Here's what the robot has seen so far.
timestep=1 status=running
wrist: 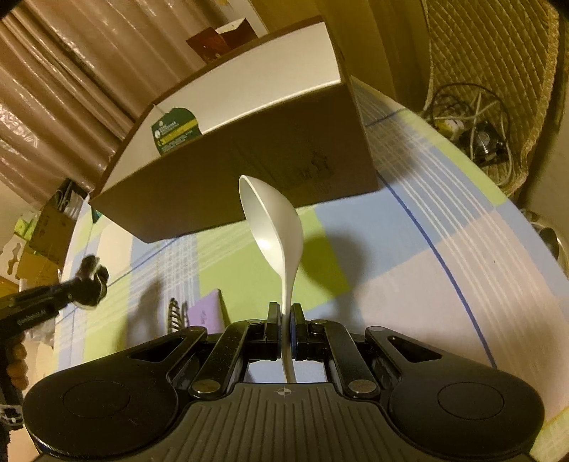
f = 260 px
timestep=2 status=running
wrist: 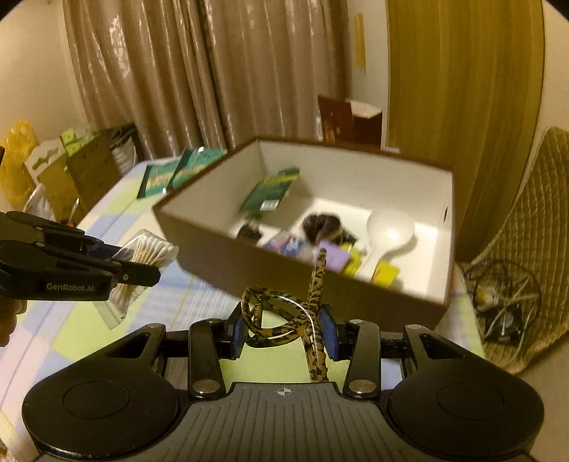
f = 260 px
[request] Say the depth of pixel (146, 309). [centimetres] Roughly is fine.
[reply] approximately 34cm
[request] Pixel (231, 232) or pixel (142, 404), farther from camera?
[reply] pixel (231, 232)
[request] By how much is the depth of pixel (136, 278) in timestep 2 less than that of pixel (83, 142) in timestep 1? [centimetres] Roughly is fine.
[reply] 98cm
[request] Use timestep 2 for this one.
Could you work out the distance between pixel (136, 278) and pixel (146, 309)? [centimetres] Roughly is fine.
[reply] approximately 19cm
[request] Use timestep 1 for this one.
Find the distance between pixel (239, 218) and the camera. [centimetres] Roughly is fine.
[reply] approximately 30cm
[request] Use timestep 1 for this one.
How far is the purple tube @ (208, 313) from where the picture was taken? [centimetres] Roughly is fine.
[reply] approximately 24cm
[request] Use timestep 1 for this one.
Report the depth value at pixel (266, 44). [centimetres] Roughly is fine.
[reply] approximately 31cm
